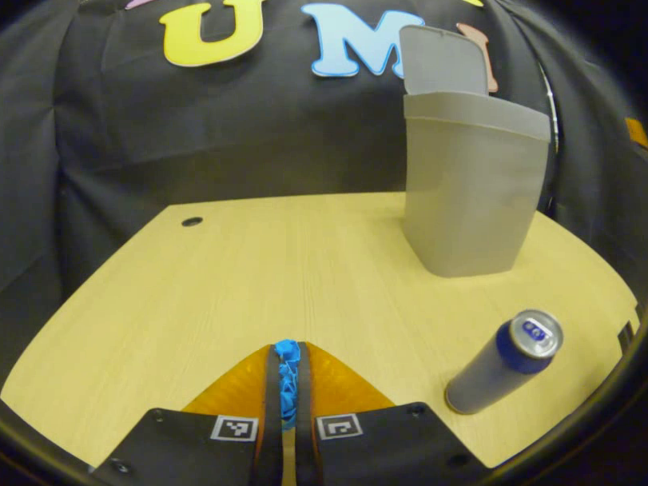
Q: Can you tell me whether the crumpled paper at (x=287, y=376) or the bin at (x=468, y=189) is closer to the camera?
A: the crumpled paper
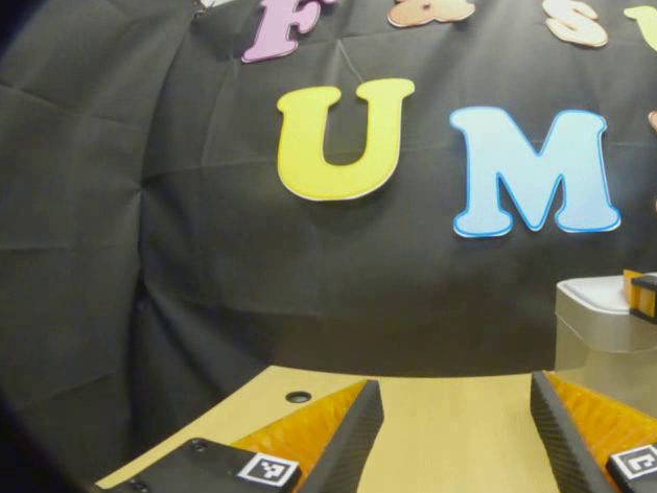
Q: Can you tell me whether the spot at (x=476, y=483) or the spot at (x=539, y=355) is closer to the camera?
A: the spot at (x=476, y=483)
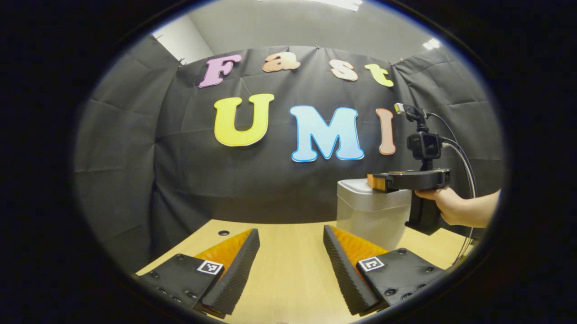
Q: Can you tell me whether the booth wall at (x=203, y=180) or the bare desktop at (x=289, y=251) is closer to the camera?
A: the bare desktop
